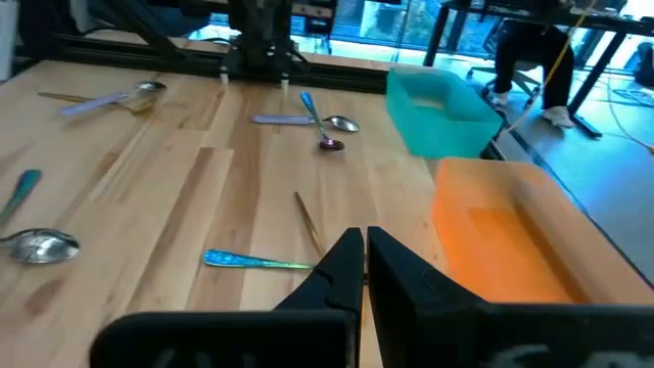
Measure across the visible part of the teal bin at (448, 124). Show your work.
Actual size: about 16.0 cm
Edge pixels: (389, 113), (496, 113)
Apparent size = 496 - 389 = 107 px
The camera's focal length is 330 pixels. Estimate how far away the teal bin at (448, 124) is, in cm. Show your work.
Depth = focal length * actual size / apparent size = 330 * 16.0 / 107 = 49.3 cm
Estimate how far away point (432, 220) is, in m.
0.390
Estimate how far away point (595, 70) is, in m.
2.743
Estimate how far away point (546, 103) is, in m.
2.769
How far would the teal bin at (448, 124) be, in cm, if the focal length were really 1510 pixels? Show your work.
Depth = focal length * actual size / apparent size = 1510 * 16.0 / 107 = 225.8 cm
